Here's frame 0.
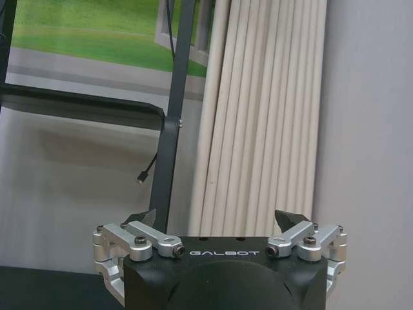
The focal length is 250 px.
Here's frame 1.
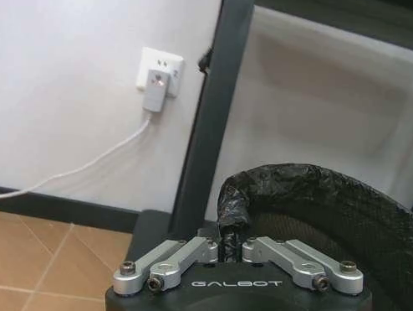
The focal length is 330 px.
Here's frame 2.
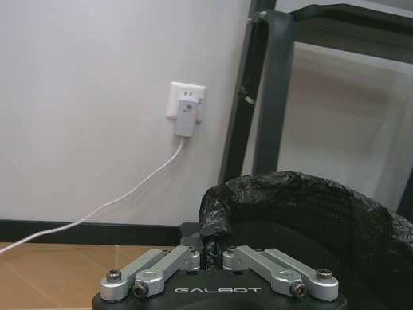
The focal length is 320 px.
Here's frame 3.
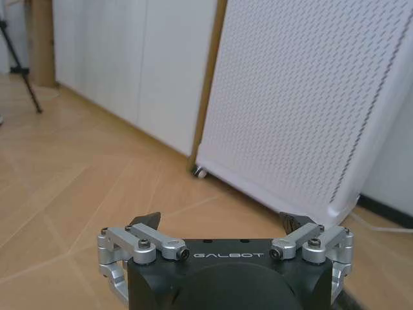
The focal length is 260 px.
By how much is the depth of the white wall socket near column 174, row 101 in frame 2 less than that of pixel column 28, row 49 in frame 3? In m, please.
1.288 m.
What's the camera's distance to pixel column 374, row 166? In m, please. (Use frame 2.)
Approx. 0.953 m.
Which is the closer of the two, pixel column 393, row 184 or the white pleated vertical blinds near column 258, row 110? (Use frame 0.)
Pixel column 393, row 184.
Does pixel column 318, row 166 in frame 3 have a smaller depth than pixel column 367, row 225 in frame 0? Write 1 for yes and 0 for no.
0
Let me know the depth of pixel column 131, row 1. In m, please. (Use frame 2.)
Approx. 0.674 m.
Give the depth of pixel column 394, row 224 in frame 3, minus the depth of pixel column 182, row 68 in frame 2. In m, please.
0.261 m.
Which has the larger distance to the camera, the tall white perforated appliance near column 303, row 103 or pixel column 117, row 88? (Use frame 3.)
Pixel column 117, row 88.
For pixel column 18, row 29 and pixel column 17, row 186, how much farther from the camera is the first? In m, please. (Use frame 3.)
Approx. 1.302 m.
